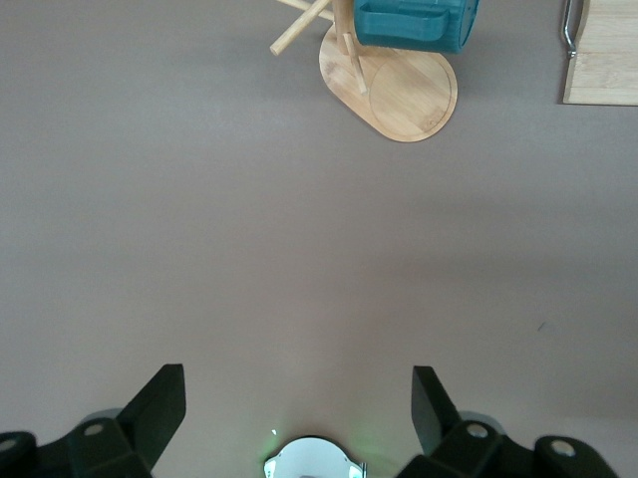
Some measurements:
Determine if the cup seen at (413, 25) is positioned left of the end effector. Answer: no
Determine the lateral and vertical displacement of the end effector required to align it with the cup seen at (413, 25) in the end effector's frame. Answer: right: 3.4 in, up: 9.0 in
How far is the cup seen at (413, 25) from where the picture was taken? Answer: 12.5 in
